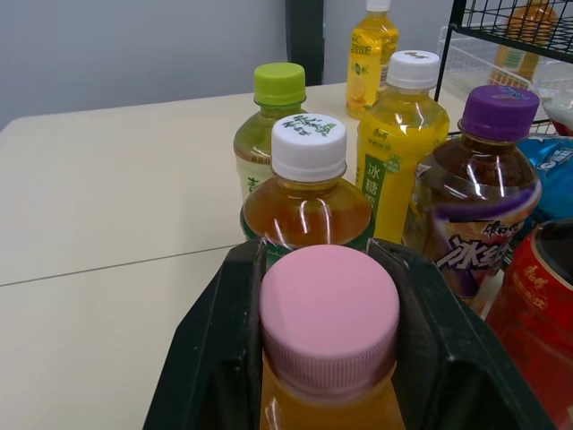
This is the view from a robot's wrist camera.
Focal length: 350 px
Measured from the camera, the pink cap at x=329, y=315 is 0.071 m away.
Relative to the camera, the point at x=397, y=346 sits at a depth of 0.074 m.
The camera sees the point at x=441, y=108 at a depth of 0.227 m.
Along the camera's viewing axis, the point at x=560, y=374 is 0.135 m out.
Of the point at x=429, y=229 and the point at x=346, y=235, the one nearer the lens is the point at x=346, y=235.
